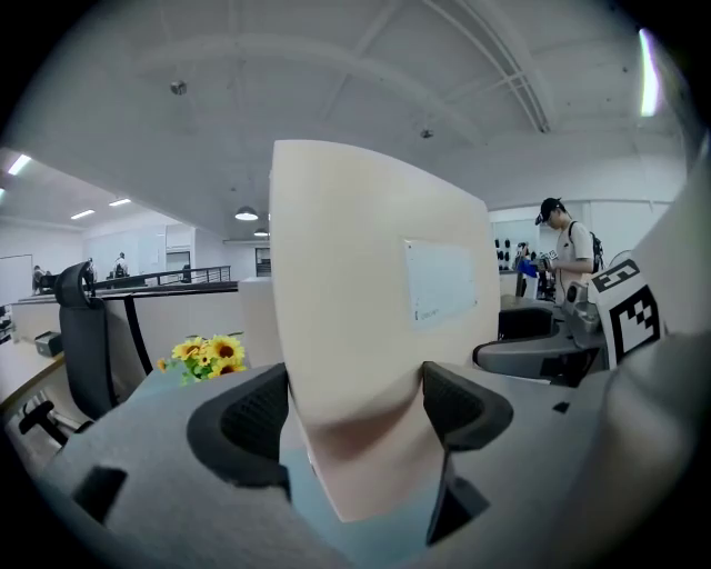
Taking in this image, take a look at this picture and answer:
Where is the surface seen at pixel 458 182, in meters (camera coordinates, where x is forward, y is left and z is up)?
(2.940, -2.242, 2.113)

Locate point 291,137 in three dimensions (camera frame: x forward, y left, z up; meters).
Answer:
(2.500, 1.180, 2.754)

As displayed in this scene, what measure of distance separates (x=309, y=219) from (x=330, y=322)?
0.05 m

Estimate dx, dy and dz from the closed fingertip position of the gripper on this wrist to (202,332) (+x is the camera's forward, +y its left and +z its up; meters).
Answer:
(0.401, 0.600, -0.150)

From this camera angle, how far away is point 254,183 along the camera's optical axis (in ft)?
11.89

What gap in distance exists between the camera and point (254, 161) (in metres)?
2.88

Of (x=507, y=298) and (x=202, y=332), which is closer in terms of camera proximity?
(x=202, y=332)

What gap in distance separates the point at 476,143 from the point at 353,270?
4.33 meters

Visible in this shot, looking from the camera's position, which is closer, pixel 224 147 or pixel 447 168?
pixel 224 147

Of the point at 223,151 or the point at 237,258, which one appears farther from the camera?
the point at 237,258

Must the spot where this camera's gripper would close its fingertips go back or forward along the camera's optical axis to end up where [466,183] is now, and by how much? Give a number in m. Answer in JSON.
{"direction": "forward", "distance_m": 2.688}

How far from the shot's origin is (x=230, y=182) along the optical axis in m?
3.23

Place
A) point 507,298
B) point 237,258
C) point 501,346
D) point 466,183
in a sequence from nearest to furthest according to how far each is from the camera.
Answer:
point 501,346 → point 507,298 → point 466,183 → point 237,258

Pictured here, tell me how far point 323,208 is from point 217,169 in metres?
4.59

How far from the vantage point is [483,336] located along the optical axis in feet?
0.49

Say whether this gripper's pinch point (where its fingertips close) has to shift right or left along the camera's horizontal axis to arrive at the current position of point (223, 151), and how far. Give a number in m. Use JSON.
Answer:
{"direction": "left", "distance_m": 2.519}

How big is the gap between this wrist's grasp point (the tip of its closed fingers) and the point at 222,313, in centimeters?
67.4

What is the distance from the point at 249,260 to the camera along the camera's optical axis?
6134mm

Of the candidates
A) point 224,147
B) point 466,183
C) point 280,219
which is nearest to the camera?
point 280,219

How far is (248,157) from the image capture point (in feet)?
8.80

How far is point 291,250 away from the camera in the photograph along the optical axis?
6.9 cm

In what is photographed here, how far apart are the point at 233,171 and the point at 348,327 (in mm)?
4666

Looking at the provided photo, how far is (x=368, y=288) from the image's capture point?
80 mm

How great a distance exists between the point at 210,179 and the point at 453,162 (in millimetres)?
5522

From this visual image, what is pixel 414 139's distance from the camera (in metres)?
2.64

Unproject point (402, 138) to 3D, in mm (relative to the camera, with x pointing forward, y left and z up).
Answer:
(2648, -973, 2834)

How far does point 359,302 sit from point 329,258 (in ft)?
0.08
